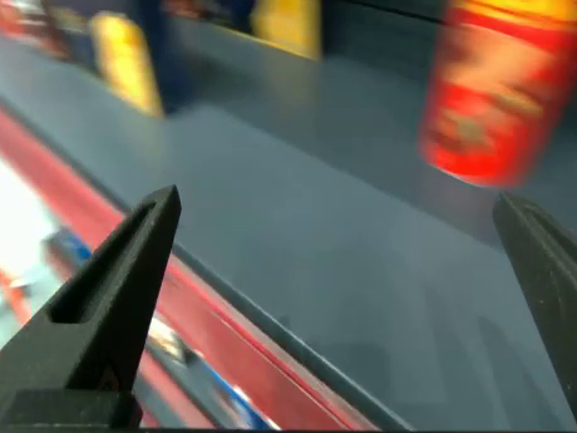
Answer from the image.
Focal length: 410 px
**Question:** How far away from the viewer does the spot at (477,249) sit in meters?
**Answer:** Roughly 0.279 meters.

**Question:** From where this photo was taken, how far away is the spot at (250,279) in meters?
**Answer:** Roughly 0.270 meters.

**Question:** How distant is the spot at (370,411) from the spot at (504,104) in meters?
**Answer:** Roughly 0.223 meters.

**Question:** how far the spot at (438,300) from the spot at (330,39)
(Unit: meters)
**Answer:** Roughly 0.356 meters.

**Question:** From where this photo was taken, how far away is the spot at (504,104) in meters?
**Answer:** Roughly 0.282 meters.

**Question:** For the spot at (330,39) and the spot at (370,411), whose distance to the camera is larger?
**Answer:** The spot at (330,39).

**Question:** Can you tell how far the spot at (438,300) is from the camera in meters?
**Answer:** Roughly 0.252 meters.

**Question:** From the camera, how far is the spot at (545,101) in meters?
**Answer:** Roughly 0.274 meters.

